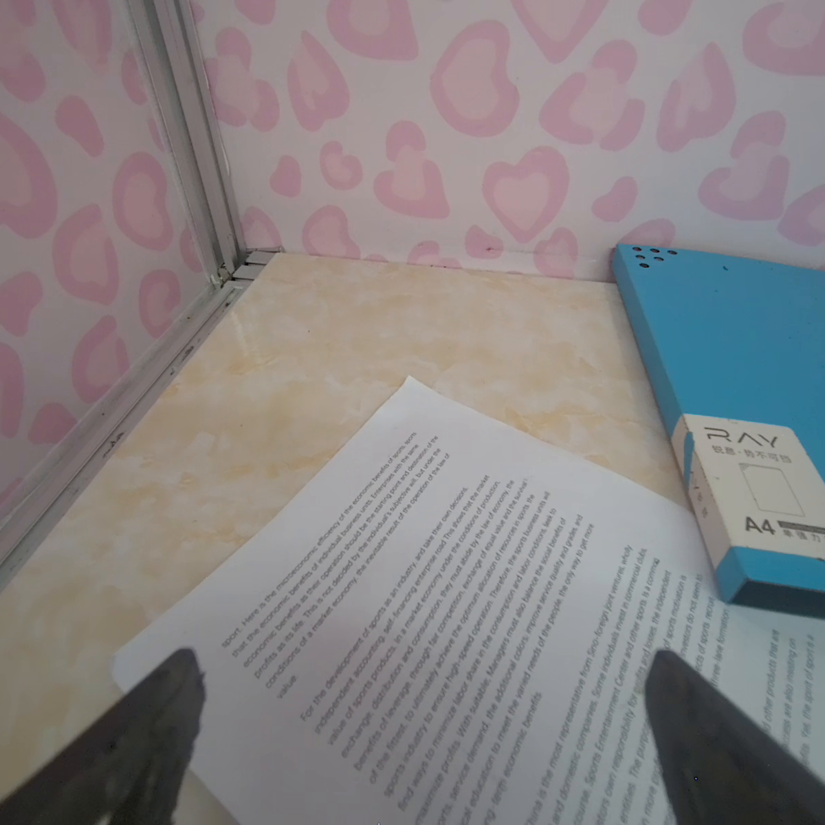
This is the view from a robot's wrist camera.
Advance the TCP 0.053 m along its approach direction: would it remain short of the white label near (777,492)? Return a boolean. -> true
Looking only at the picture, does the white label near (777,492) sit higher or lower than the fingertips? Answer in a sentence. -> In the picture, the white label near (777,492) appears higher than the fingertips.
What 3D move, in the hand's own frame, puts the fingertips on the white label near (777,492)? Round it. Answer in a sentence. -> The gripper should go 0.18 m right, 0.05 m down and 0.12 m forward.
